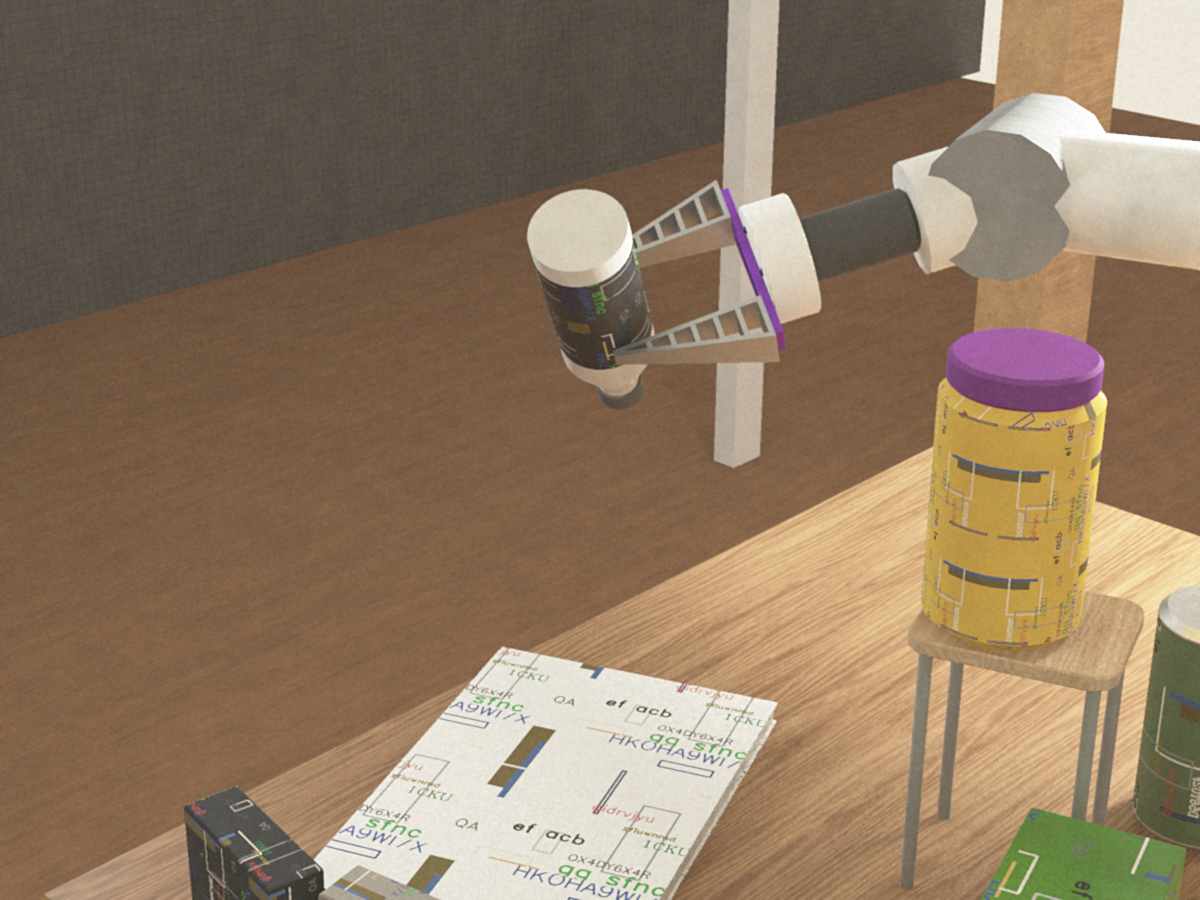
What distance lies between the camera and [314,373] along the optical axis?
151.82 inches

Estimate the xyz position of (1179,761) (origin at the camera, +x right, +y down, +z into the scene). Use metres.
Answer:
(0.287, 0.154, 1.004)

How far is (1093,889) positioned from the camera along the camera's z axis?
0.87 m

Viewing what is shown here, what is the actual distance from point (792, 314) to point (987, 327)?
2599 mm

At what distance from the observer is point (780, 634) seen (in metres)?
1.22

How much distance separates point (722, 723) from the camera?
1.11 metres

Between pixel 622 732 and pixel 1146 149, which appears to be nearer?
pixel 622 732

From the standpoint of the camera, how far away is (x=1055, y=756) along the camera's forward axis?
1101 millimetres

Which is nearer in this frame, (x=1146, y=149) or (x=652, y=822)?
(x=652, y=822)

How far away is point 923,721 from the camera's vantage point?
951 mm

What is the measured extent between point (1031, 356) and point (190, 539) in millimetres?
2468

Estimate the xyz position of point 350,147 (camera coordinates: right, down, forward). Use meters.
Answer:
(-0.554, -0.671, 4.502)

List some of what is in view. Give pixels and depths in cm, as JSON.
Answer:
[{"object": "bottle", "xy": [592, 289], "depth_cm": 118.2}]

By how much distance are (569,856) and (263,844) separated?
0.543ft

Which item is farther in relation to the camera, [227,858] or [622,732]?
[622,732]

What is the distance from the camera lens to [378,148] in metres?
4.56

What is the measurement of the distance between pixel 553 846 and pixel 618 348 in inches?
13.76

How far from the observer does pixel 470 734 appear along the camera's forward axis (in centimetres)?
109.3
